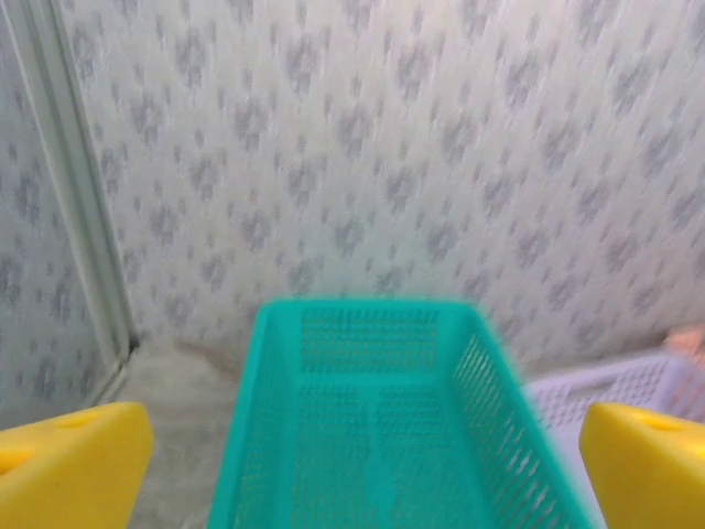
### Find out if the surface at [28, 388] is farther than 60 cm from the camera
no

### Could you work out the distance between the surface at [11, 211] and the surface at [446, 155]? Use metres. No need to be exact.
about 0.45 m

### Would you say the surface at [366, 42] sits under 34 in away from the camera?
yes

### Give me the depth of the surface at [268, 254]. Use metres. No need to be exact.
about 0.56 m

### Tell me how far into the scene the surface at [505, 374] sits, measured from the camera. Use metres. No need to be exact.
about 0.42 m

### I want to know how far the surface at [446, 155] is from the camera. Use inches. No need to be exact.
about 19 in

